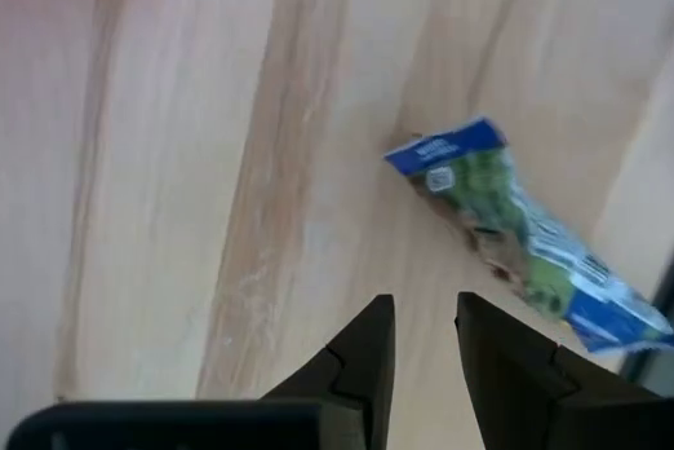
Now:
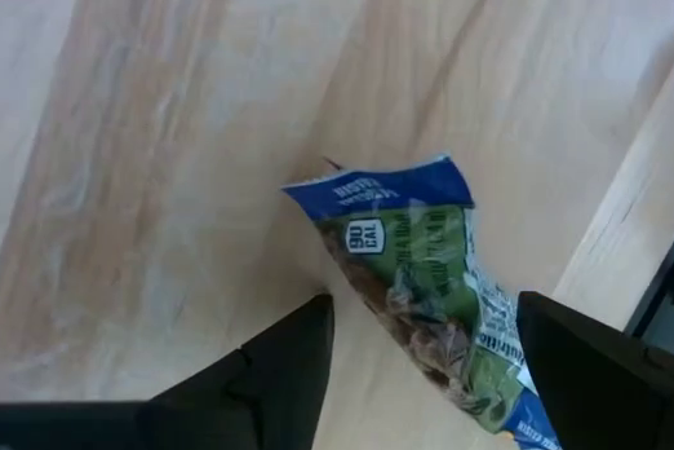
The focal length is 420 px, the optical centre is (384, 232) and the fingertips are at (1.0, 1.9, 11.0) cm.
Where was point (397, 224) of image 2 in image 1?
[460, 166]
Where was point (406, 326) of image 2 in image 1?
[474, 237]
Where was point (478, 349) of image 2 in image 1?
[532, 256]
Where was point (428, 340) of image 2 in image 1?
[491, 247]
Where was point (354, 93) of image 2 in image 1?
[424, 82]
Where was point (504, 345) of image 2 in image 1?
[556, 256]
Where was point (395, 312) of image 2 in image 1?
[466, 227]
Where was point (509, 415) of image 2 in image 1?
[566, 309]
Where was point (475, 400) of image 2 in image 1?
[533, 291]
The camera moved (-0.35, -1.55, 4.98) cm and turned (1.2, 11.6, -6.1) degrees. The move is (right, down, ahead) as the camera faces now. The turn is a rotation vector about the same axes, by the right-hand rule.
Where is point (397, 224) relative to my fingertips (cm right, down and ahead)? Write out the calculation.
Same point in image 1: (460, 166)
Lens distortion: small
Corrected for the turn = (460, 166) rotated by (-1.2, -11.6, 6.1) degrees = (380, 180)
Disparity in y = 180 − 224 = -44 px
Pixels from centre = 180 − 232 = -52 px
Depth = (focal length × move down − pixels from centre × move ahead) ÷ disparity = (420 × (-1.55) − (-52) × 4.98) ÷ (-44) = (-651 − (-258.96)) ÷ (-44) = -392.04 ÷ (-44) = 8.9 cm
Right of the camera = (x − centre x) × depth ÷ focal length = (397 − 384) × 8.9 ÷ 420 = 0.3 cm
Down from the camera = (y − centre y) × depth ÷ focal length = (224 − 232) × 8.9 ÷ 420 = -0.2 cm
From the fingertips = (right, down, depth) − fingertips = (0.3, -0.2, 8.9) − (1.0, 1.9, 11.0) = (-0.7, -2.1, -2.1) cm
Is that point where the fingertips would close? no
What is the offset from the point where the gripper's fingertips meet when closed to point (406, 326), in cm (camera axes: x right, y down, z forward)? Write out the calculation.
Same point in image 1: (474, 237)
Lens distortion: small
Corrected for the turn = (474, 237) rotated by (-1.2, -11.6, 6.1) degrees = (386, 250)
Disparity in y = 250 − 326 = -76 px
Pixels from centre = 250 − 232 = 18 px
Depth = (focal length × move down − pixels from centre × move ahead) ÷ disparity = (420 × (-1.55) − 18 × 4.98) ÷ (-76) = (-651 − 89.64) ÷ (-76) = -740.64 ÷ (-76) = 9.7 cm
Right of the camera = (x − centre x) × depth ÷ focal length = (406 − 384) × 9.7 ÷ 420 = 0.5 cm
Down from the camera = (y − centre y) × depth ÷ focal length = (326 − 232) × 9.7 ÷ 420 = 2.2 cm
From the fingertips = (right, down, depth) − fingertips = (0.5, 2.2, 9.7) − (1.0, 1.9, 11.0) = (-0.5, 0.3, -1.3) cm
Is that point where the fingertips would close? yes
